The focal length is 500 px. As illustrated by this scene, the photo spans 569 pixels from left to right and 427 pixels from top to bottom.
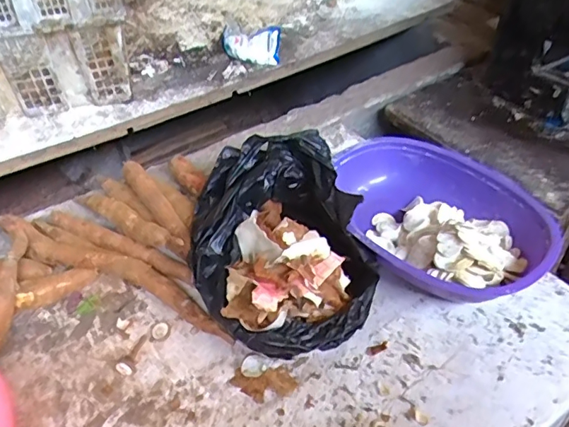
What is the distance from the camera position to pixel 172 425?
20.53 inches

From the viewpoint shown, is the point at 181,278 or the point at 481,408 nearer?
the point at 481,408

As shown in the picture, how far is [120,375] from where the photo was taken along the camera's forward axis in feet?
1.860

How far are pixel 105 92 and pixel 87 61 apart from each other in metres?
0.065

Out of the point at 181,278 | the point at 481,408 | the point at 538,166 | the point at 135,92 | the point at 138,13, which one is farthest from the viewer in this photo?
the point at 138,13

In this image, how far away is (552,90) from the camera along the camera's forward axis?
0.797 meters

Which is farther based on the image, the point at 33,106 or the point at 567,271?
the point at 567,271

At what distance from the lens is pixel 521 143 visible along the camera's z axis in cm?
79.9

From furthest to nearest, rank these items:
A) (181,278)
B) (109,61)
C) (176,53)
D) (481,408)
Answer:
(176,53) → (109,61) → (181,278) → (481,408)

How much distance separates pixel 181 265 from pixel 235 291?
0.117m

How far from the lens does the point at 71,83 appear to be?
2.847 ft

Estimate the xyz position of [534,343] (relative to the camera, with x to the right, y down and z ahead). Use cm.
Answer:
(28.0, 14.6, 56.4)

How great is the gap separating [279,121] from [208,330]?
43.1 cm

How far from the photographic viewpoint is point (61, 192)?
1.548 meters

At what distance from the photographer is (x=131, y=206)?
725 mm

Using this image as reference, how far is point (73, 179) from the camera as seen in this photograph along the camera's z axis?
1551 millimetres

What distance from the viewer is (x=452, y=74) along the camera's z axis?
3.237ft

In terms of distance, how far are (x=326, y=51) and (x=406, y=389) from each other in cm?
70.1

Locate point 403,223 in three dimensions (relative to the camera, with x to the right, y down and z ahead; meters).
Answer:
(0.162, 0.014, 0.680)

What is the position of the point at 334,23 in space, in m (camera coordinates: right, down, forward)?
(0.113, -0.426, 1.127)

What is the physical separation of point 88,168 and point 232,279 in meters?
1.154

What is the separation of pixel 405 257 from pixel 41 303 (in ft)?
1.516

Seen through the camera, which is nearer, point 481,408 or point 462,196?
point 481,408
